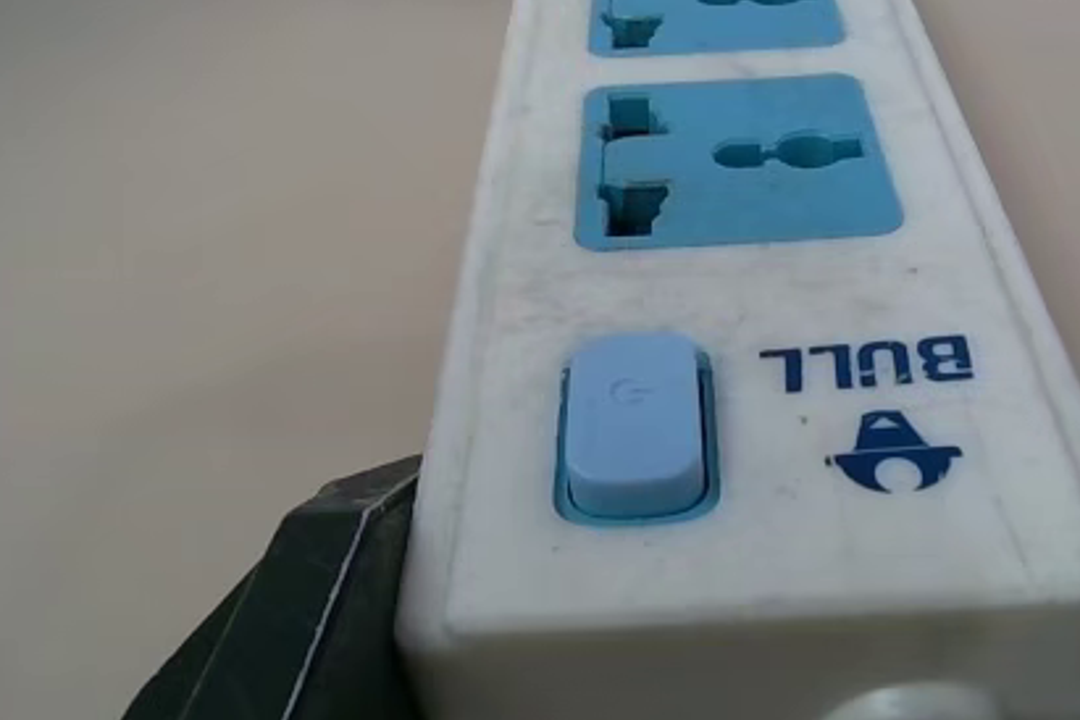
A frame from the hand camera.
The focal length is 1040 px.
With a close-up lens at one fixed working distance, which of the blue switch or the power strip would take less scanning to image completely?
Answer:
The blue switch
If the photo were rotated 180 degrees, which side would the power strip end up on, left or right?
Answer:
Left
Suppose the power strip gets bumped leftward in the photo. Does that move it toward the centre?
Answer:
Yes
